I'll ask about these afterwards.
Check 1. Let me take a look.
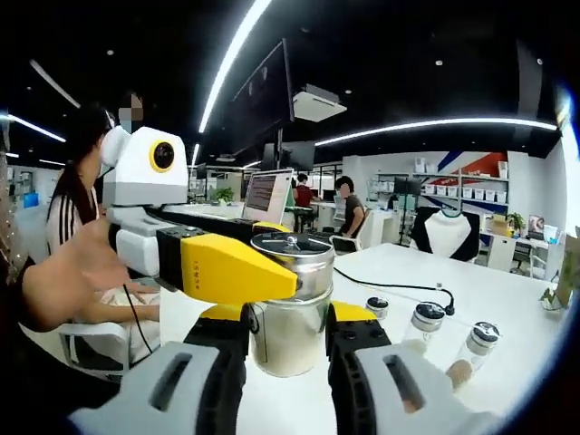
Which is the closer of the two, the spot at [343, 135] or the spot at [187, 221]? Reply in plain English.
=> The spot at [187, 221].
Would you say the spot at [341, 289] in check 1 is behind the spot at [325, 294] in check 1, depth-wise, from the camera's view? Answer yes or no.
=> Yes
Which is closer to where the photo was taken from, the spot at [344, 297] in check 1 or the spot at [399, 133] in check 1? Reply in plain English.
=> That's the spot at [344, 297] in check 1.
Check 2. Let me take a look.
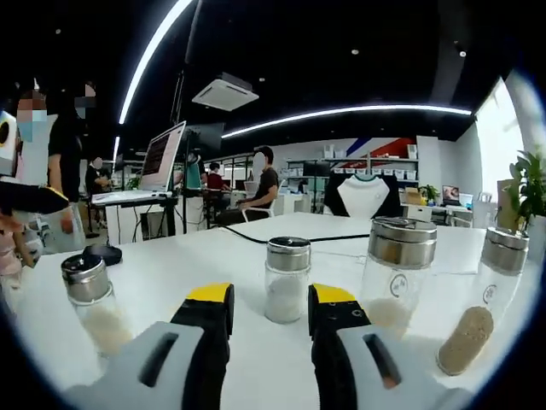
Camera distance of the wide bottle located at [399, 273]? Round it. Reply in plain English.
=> Close to 0.09 m.
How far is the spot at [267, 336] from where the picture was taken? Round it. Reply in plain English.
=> Around 0.14 m.
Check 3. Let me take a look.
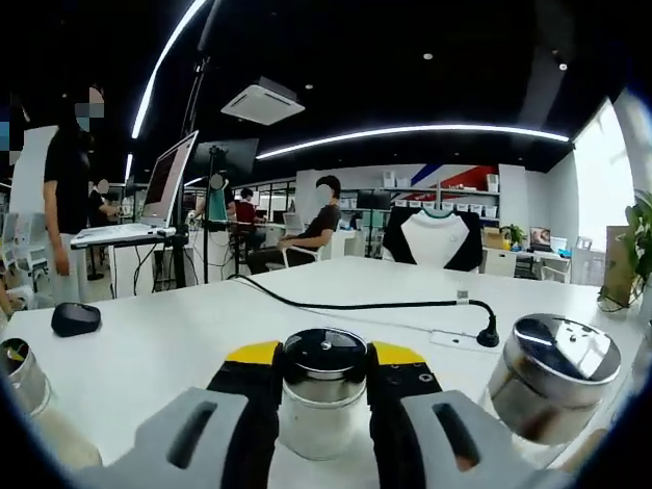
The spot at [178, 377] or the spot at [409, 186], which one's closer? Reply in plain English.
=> The spot at [178, 377], I think.
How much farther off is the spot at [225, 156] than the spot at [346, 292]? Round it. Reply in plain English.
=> Looks like 1.13 m.
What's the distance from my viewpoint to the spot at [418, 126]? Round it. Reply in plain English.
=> It's roughly 2.95 m from the lens.
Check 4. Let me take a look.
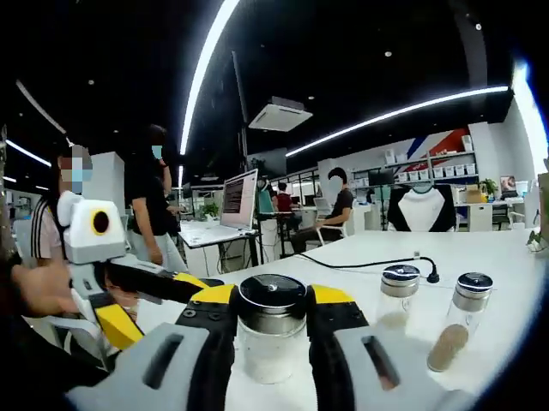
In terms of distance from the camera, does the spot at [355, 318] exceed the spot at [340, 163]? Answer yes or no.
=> No
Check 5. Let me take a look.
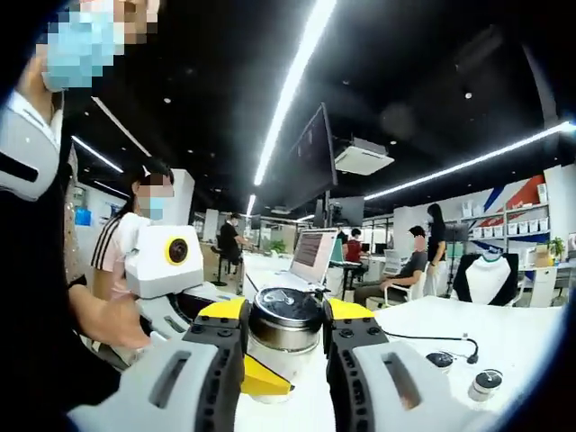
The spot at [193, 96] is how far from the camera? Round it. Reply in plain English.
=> Its depth is about 2.20 m.
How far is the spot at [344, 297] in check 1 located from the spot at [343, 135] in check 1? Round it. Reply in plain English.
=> Straight line: 4.69 m.
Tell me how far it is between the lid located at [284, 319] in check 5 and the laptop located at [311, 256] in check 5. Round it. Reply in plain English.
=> Around 0.79 m, point to point.
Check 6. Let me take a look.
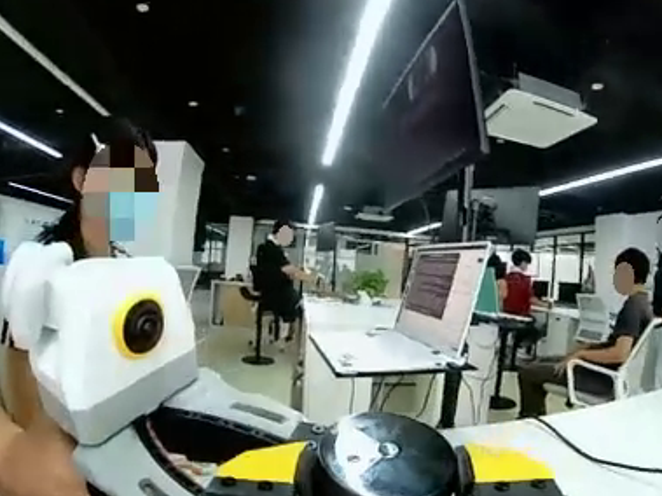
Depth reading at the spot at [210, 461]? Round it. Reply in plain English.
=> Looks like 0.16 m.
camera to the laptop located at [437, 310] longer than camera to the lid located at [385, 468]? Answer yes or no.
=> Yes
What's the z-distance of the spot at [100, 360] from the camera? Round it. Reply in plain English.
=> Estimated at 0.11 m.
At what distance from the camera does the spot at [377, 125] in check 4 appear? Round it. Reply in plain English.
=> Around 3.96 m.
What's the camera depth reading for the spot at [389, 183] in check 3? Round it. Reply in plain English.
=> The depth is 4.95 m.
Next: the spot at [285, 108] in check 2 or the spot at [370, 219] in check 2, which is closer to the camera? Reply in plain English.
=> The spot at [370, 219] in check 2 sits closer.
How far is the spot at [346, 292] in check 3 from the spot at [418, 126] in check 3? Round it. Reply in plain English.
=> Just about 3.51 m.
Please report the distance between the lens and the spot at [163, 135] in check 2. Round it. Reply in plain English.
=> Its depth is about 0.60 m.
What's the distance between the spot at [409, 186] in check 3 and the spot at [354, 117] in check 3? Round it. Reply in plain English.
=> 2.22 m
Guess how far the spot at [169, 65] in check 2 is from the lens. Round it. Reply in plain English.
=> It's roughly 1.85 m from the lens.
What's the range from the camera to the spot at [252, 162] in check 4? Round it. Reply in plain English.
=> Estimated at 2.04 m.
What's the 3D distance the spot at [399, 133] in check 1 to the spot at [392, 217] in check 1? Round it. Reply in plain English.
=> That's roughly 2.41 m.
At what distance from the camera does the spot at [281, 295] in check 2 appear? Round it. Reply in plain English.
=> 0.16 m.
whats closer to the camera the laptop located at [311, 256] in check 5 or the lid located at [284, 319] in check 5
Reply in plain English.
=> Going with the lid.
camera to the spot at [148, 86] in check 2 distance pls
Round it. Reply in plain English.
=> Around 2.23 m.
